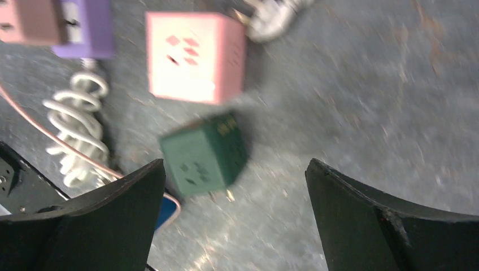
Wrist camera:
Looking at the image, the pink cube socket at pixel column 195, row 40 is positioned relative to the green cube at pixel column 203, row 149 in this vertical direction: up.
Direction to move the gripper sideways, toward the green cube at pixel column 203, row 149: left.
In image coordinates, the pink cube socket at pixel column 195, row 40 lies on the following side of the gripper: left.
